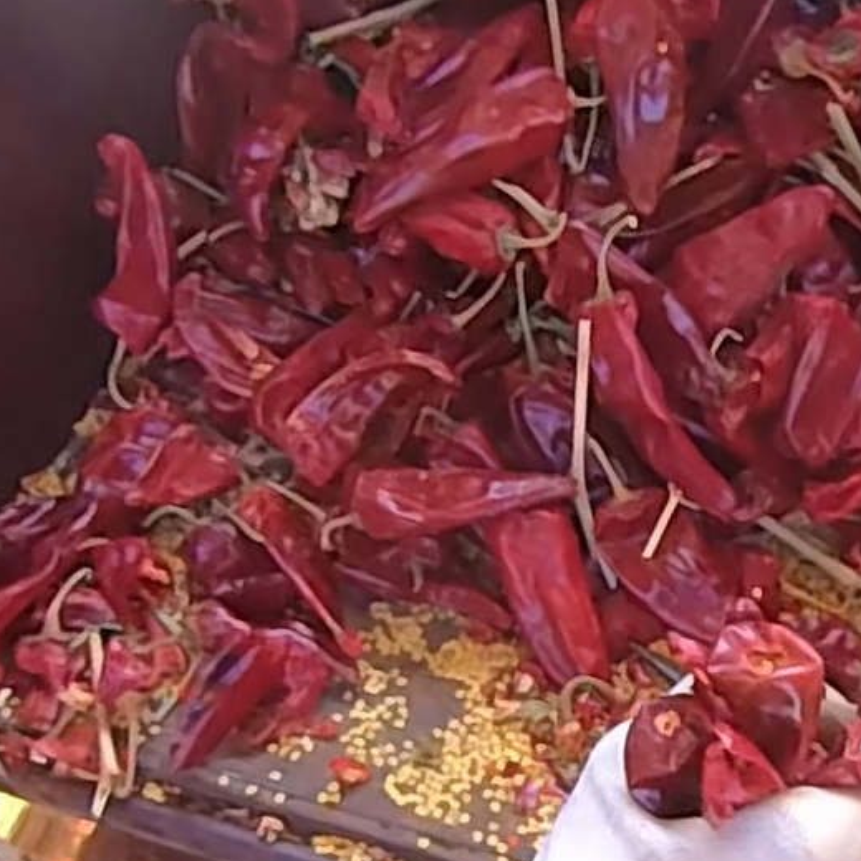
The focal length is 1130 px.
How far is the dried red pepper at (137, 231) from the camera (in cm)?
47.5
